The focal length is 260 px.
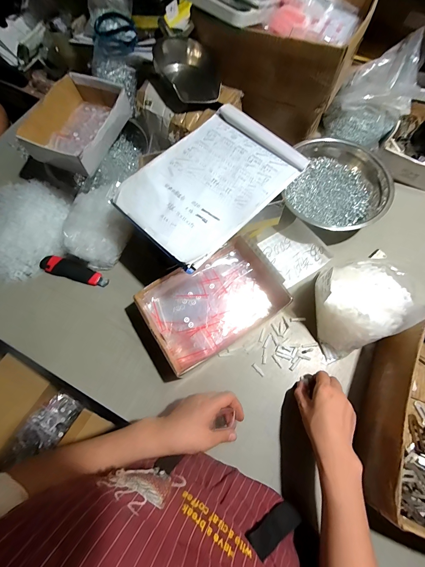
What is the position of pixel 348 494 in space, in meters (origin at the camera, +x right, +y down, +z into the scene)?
(0.179, 0.278, 0.343)

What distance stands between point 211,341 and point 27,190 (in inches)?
23.23

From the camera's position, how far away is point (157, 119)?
22.25 inches

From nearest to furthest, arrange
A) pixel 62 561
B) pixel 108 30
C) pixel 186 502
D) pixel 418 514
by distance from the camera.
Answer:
pixel 62 561
pixel 186 502
pixel 418 514
pixel 108 30

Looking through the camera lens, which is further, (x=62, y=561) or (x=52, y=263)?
(x=52, y=263)

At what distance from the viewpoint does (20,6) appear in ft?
2.98

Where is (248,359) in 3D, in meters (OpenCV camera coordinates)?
(0.071, 0.148, 0.510)

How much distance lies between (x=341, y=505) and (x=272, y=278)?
1.127ft

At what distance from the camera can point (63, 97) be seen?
2.085 ft

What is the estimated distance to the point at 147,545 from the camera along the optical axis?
0.21 metres

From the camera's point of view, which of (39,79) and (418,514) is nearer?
(418,514)

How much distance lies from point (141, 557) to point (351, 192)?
724 millimetres

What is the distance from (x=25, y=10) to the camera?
2.894 ft

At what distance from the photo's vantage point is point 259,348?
20.34 inches

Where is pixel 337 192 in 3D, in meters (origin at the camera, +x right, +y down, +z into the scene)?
(0.304, -0.222, 0.634)

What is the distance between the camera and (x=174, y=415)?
392mm

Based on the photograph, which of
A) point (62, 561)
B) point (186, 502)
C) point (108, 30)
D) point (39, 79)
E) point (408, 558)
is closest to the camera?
point (62, 561)

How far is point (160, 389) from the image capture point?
19.55 inches

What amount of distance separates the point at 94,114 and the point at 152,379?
0.66m

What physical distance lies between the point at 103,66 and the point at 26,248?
1.617 feet

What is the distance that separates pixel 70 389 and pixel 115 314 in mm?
315

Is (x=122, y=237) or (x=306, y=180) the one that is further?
(x=306, y=180)

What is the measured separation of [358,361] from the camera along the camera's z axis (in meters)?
0.50
